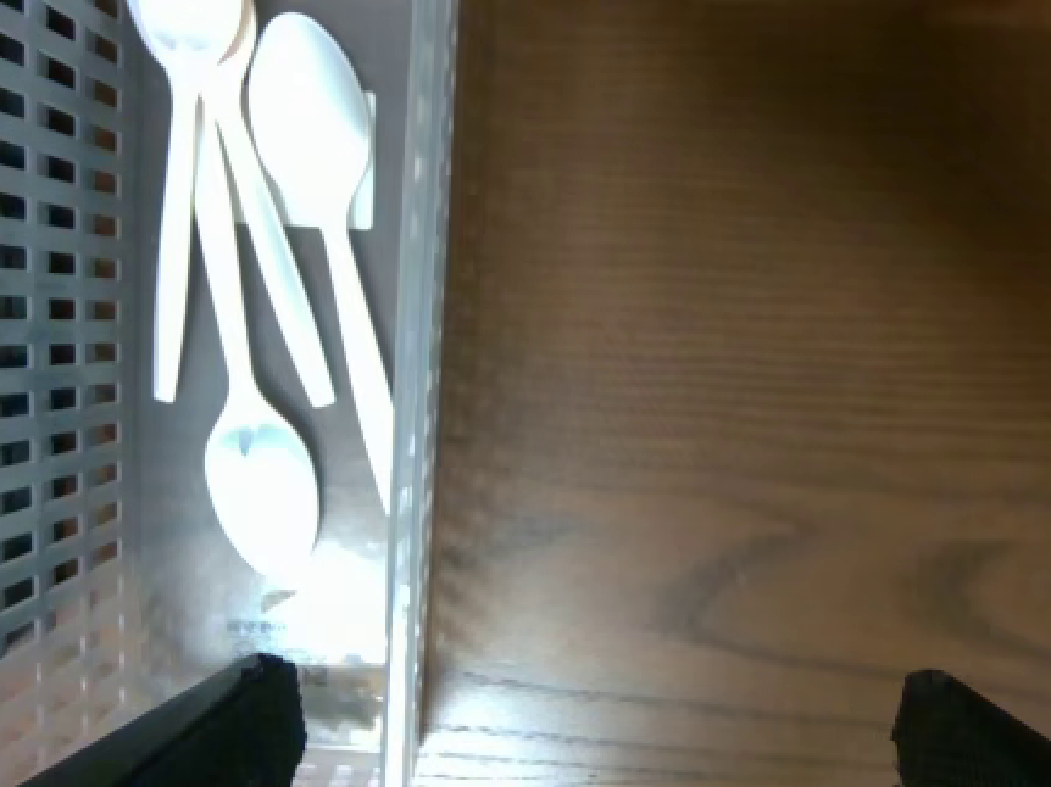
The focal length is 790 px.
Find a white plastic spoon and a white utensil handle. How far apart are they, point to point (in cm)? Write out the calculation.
White plastic spoon: pixel (262, 476), depth ≈ 27.1 cm
White utensil handle: pixel (276, 259), depth ≈ 26.2 cm
Gap in the image plane ≈ 7.3 cm
Depth gap = 27.1 - 26.2 = 0.9 cm
Distance = √(gap in the image plane² + depth gap²) = √(7.3² + 0.9²) = 7.4 cm
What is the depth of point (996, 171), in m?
0.272
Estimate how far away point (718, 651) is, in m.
0.293
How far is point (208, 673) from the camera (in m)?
0.286
